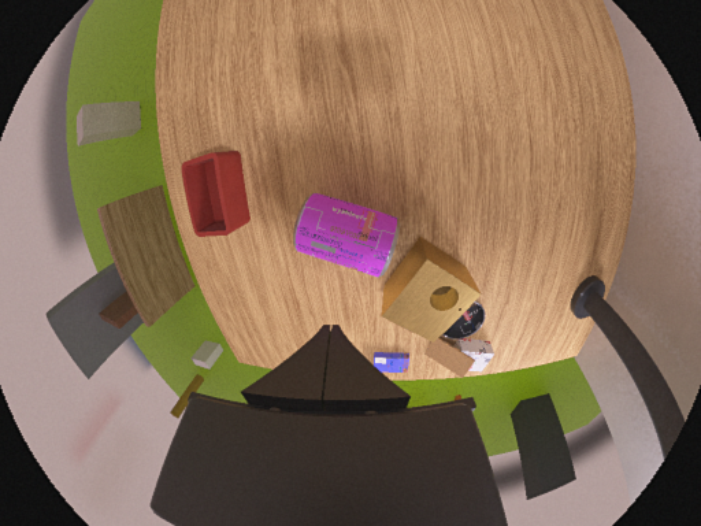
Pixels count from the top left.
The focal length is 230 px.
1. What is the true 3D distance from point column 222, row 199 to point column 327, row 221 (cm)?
Around 15.0 centimetres
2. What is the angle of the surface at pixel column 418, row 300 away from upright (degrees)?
Around 90 degrees
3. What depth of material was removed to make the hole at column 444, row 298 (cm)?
Around 3.3 centimetres
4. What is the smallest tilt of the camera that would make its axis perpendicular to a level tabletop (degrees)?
Around 28 degrees
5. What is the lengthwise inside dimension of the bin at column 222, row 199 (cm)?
Around 10.0 centimetres
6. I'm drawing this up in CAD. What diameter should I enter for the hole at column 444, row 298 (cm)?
Around 3.5 centimetres
